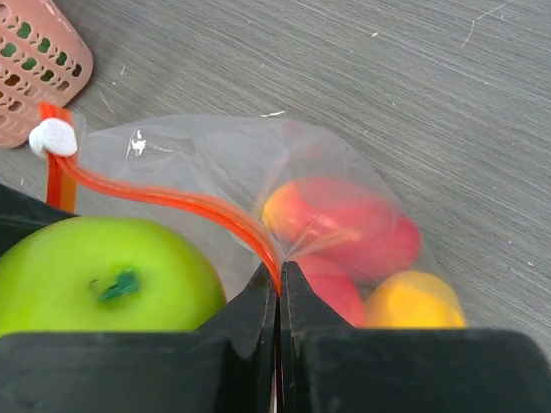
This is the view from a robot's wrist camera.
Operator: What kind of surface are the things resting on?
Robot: A grey surface with a wood-like grain
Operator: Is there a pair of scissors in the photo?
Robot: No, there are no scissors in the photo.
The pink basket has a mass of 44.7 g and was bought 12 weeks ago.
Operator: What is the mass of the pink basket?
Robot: 44.7 g
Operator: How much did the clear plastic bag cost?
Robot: Can't tell from the photo.
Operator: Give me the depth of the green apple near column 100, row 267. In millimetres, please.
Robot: That's 104 millimetres.
